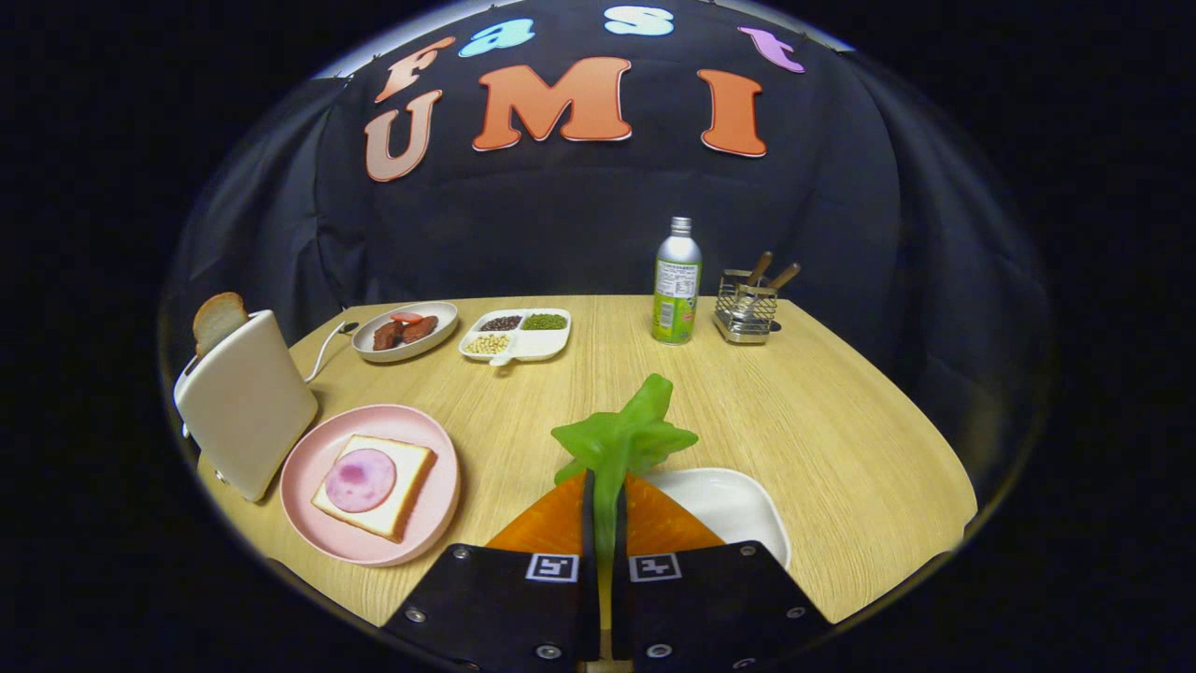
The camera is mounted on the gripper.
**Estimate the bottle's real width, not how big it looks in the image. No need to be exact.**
63 mm.

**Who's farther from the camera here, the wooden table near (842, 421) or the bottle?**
The bottle.

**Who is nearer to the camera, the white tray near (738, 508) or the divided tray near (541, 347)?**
The white tray.

